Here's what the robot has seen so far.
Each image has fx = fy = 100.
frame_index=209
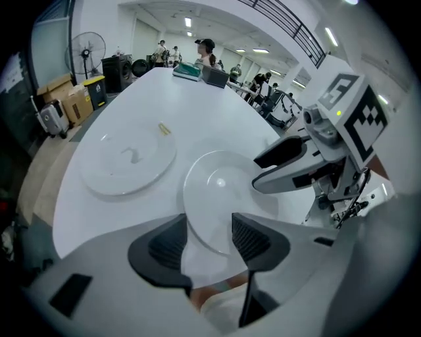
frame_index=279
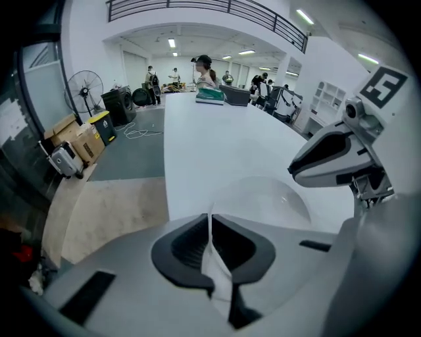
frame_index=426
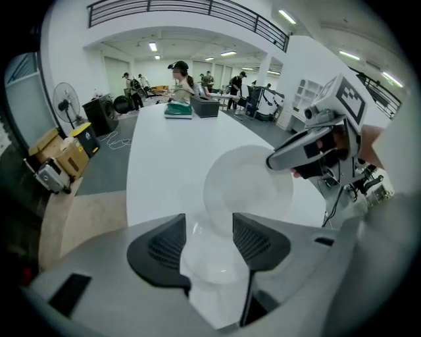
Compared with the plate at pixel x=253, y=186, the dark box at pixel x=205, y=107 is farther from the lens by 36.9 cm.
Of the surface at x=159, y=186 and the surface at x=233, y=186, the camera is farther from the surface at x=159, y=186.
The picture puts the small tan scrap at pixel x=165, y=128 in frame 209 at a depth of 17.4 cm.
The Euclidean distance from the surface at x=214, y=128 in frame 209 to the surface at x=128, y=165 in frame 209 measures 19.1 cm.
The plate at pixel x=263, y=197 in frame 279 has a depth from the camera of 15.3 cm.
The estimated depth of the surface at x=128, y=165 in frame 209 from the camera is 11.4 cm.
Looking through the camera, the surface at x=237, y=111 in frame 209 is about 35.4 cm away.
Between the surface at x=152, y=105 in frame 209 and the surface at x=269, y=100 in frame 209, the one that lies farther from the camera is the surface at x=269, y=100 in frame 209.
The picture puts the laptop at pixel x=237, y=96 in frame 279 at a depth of 48.6 cm.
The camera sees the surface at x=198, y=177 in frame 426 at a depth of 26.3 cm.
